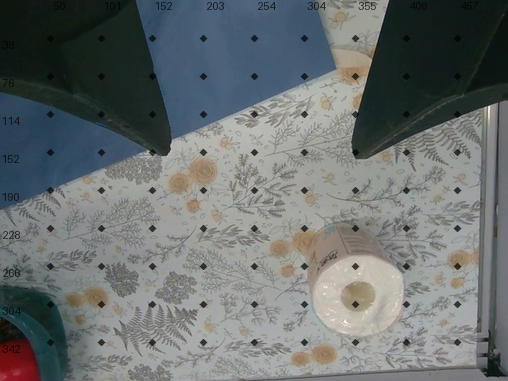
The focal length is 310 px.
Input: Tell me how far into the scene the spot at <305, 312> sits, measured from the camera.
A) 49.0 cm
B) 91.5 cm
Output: A
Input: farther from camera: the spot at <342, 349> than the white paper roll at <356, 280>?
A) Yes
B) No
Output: A
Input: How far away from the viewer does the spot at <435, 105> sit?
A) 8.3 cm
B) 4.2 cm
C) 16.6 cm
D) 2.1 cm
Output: A
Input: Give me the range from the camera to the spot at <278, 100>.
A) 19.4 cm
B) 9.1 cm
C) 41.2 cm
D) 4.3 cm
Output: C
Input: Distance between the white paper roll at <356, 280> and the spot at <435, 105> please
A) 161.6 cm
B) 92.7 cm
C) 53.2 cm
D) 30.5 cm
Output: D
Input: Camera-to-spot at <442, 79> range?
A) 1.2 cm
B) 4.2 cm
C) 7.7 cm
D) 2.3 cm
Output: C
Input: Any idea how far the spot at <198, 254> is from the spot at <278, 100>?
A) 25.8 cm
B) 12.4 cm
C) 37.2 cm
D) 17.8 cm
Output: A
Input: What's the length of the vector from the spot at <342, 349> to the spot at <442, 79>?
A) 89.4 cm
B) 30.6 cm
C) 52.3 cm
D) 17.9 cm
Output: C
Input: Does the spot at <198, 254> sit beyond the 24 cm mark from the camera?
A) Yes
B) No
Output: A
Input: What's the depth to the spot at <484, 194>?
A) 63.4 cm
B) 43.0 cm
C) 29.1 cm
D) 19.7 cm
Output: B
